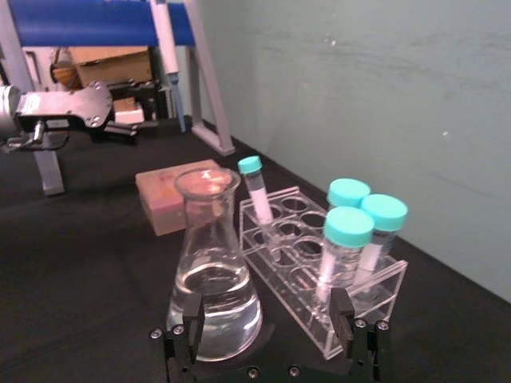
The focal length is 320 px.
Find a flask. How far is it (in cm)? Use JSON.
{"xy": [211, 296], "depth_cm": 23.8}
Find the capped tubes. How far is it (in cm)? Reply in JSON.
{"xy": [349, 240], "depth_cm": 21.7}
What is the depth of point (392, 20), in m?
0.610
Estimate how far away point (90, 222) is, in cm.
42.3
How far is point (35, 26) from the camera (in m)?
0.427
